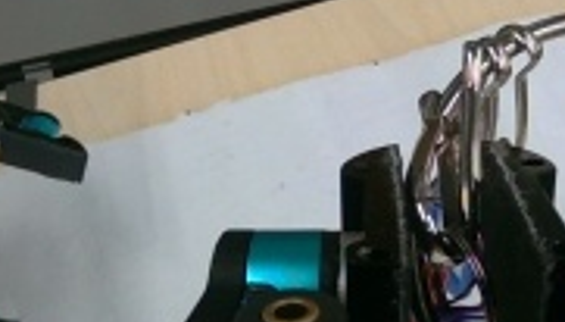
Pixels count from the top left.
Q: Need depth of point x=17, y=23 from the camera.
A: about 1.455 meters
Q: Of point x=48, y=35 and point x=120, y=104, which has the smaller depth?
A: point x=120, y=104
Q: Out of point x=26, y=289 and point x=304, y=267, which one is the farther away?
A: point x=26, y=289
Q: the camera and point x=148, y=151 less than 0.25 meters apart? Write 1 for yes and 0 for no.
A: 0
